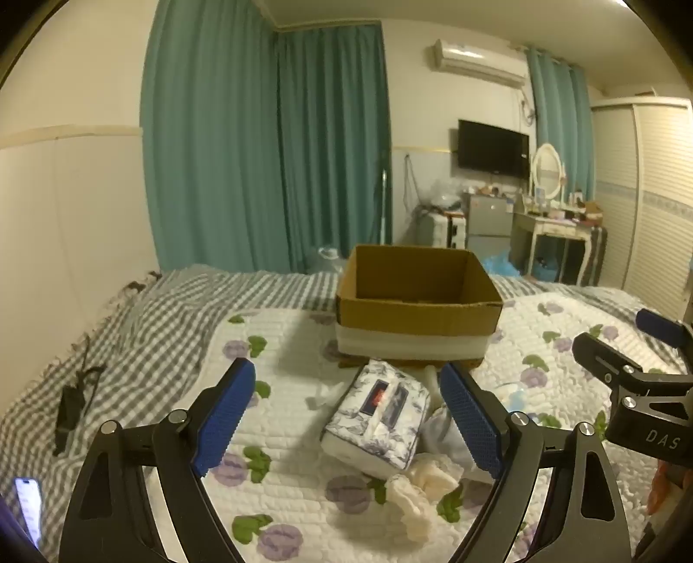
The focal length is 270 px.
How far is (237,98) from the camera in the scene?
3.759 feet

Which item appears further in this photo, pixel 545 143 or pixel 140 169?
pixel 545 143

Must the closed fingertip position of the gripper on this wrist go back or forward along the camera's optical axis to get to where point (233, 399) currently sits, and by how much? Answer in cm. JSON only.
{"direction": "back", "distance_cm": 4.1}

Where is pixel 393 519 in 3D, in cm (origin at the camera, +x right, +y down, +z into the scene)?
(4.8, 22.1, 18.6)

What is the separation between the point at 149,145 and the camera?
1.907ft

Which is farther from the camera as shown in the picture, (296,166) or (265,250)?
(296,166)

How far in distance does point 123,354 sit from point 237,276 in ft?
1.35

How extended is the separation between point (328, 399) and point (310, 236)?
6.822 ft

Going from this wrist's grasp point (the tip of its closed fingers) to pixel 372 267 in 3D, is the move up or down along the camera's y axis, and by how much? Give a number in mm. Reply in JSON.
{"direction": "up", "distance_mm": 79}

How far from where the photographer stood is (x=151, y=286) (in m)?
0.59

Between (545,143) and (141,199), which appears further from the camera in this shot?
(545,143)

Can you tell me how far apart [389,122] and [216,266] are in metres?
1.73

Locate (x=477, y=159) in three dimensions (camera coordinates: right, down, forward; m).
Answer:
(1.109, -1.099, 1.828)

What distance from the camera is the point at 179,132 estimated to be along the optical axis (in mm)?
761

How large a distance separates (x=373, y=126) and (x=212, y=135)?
1.41 m

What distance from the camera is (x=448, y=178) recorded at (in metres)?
1.96

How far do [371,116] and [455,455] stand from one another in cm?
232.8

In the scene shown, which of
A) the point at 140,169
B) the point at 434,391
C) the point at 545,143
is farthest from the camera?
the point at 545,143

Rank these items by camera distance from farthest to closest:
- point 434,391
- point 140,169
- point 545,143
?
point 545,143 → point 140,169 → point 434,391

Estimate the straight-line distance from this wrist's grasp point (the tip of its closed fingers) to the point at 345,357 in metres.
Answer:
0.24

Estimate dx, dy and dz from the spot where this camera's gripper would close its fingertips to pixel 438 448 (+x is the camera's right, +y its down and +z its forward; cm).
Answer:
(8.3, 10.4, 6.6)

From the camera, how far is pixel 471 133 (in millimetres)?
1733

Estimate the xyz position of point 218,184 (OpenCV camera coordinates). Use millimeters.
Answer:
(-614, -521, 1124)

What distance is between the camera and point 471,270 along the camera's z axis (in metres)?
0.43

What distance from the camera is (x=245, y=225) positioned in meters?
1.46

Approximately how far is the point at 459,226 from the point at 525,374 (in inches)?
63.99

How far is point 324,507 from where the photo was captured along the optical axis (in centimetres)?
20.2
